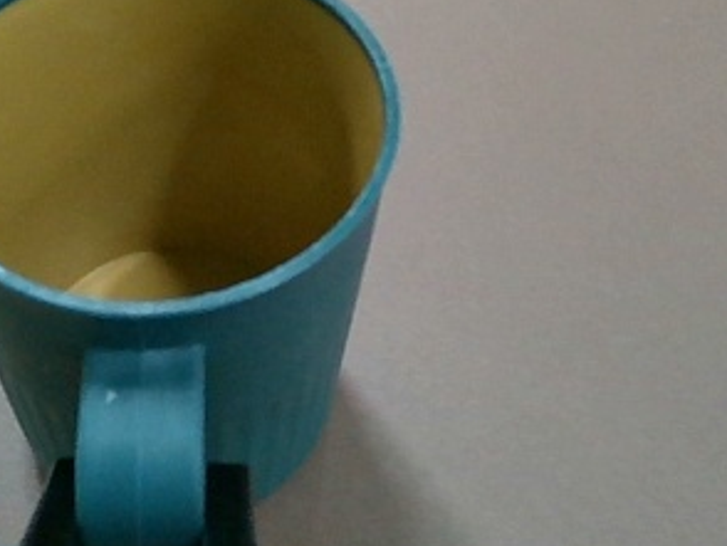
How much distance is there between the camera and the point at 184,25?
18.2cm

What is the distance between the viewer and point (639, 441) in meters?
0.236

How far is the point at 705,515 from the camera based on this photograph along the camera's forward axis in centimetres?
22.7

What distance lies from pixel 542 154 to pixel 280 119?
11.1 cm

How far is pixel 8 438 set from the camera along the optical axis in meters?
0.224

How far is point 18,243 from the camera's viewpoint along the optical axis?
7.62 inches

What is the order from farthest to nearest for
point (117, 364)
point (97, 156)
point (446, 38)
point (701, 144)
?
point (446, 38) → point (701, 144) → point (97, 156) → point (117, 364)

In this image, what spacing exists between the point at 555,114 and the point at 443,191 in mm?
46

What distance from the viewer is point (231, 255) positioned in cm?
23.9

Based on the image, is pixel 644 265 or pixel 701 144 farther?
pixel 701 144

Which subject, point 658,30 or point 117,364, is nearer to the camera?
point 117,364

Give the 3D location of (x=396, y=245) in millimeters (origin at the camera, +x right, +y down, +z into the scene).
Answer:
(8, -8, 264)

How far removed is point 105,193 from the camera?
21.2 centimetres

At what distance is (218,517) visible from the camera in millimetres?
143

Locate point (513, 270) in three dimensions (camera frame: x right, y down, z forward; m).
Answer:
(0.038, -0.001, 0.262)

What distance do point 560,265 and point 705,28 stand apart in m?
0.111

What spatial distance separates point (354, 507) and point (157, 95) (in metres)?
0.102

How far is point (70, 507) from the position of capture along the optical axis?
0.464 ft

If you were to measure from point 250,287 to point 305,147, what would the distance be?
74 mm

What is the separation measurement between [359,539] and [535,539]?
0.038 meters

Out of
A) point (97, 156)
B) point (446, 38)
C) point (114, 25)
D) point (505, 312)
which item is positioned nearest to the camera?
point (114, 25)

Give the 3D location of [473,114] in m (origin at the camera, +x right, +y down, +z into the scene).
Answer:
(0.032, -0.048, 0.294)

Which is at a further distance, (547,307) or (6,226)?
(547,307)
